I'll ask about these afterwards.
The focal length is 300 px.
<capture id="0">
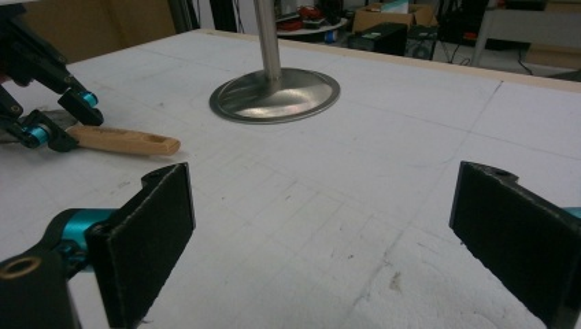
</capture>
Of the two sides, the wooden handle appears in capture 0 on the left.
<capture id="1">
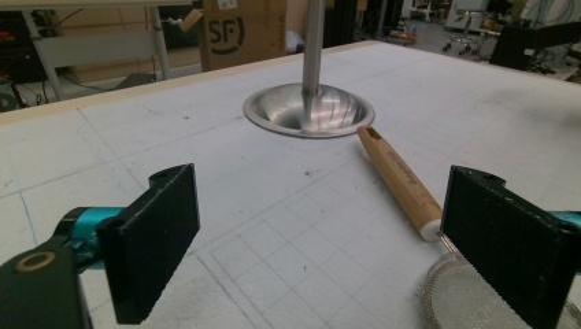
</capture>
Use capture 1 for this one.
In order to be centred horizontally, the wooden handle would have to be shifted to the left.
